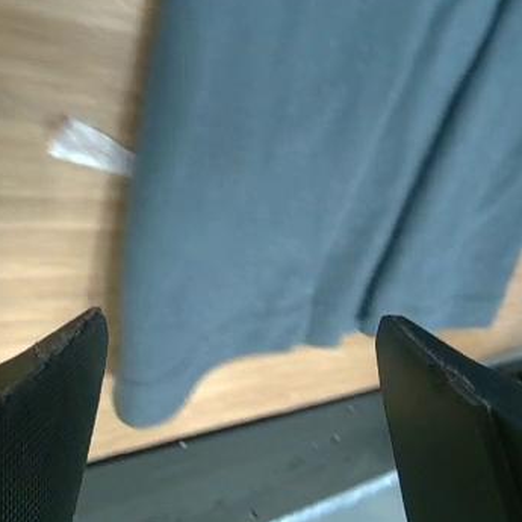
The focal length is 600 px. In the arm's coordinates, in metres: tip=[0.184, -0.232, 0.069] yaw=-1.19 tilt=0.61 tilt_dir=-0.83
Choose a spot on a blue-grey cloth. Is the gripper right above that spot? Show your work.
Blue-grey cloth: pixel (383, 62)
Where the gripper would land: (154, 222)
Error right in the picture ≈ 0.087 m
Error up in the picture ≈ 0.033 m
Picture right, in the arm's axes = (cos(yaw), sin(yaw)) = (cos(-1.19), sin(-1.19)) = (0.372, -0.928)
Picture up, in the arm's axes = (-sin(yaw), cos(yaw)) = (0.928, 0.372)
Move = error right × picture right + error up × picture up = 0.087 × (0.372, -0.928) + 0.033 × (0.928, 0.372) = (0.063, -0.068) m
Goal = tip + move = (0.184, -0.232) + (0.063, -0.068) = (0.247, -0.300) m
Distance to move = √(0.063² + (-0.068)²) = 0.093 m
Lined up (within 0.02 m)? 0.093 ≥ 0.02, so no
